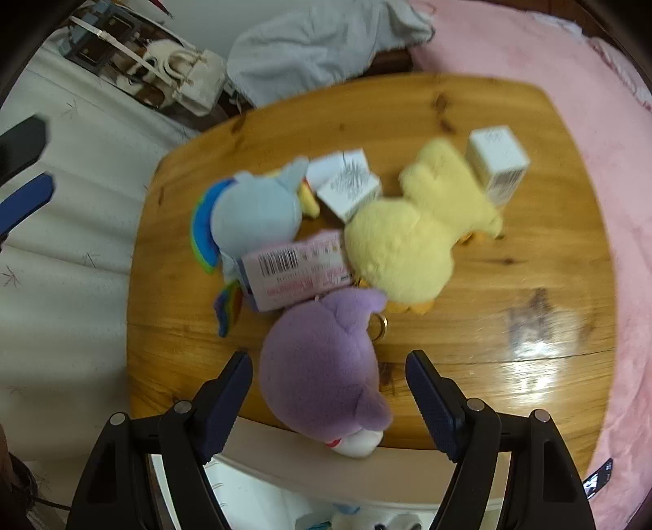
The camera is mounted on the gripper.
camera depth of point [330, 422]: 0.140 metres.
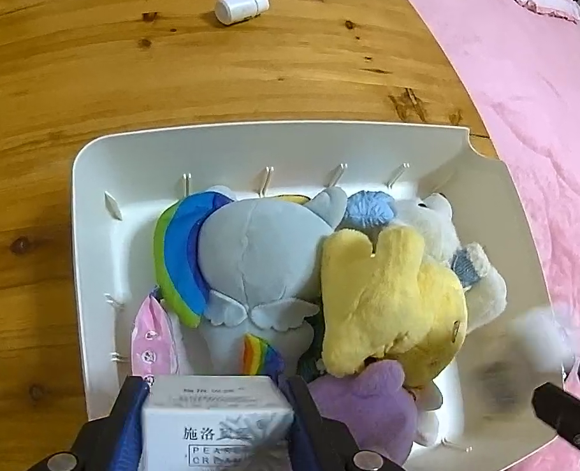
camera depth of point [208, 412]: 0.093 metres.
